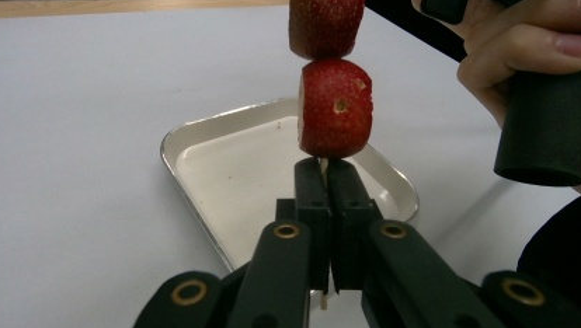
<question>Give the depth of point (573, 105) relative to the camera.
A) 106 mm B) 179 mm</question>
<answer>A) 106 mm</answer>
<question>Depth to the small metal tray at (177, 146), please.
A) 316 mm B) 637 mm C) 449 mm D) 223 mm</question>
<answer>D) 223 mm</answer>
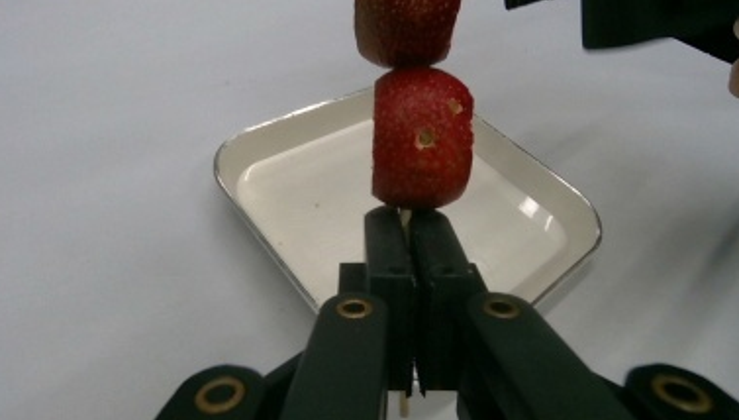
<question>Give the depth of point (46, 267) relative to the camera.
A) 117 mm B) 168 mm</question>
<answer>B) 168 mm</answer>
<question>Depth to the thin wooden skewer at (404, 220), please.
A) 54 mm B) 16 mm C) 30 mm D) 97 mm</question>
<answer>D) 97 mm</answer>
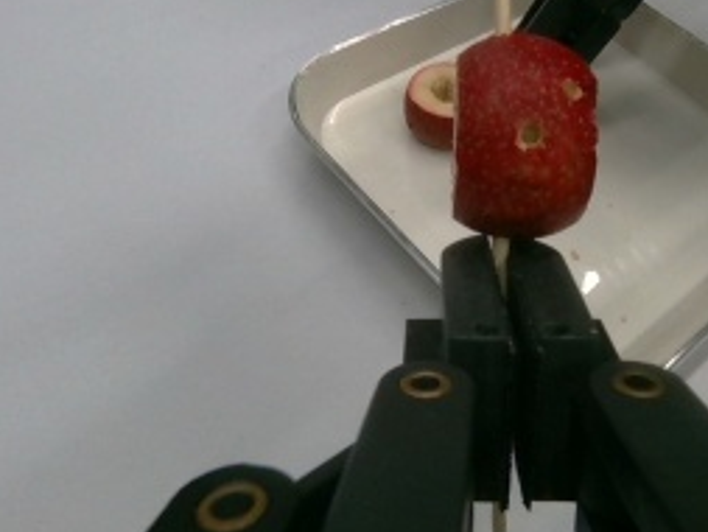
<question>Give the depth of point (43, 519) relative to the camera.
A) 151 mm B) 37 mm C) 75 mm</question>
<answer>A) 151 mm</answer>
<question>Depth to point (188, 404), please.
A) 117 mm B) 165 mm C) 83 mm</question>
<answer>B) 165 mm</answer>
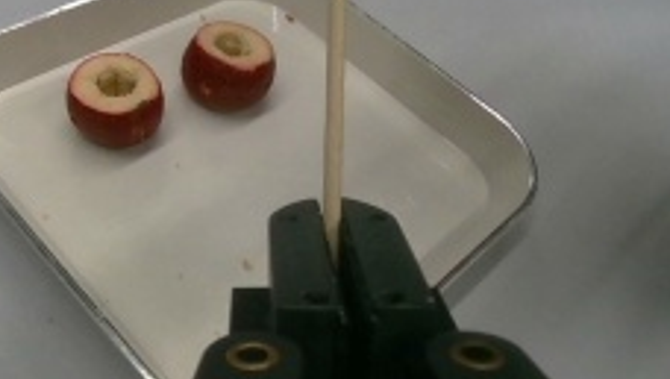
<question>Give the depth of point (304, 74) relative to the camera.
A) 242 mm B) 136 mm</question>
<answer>A) 242 mm</answer>
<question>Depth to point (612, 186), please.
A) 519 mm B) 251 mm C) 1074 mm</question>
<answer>B) 251 mm</answer>
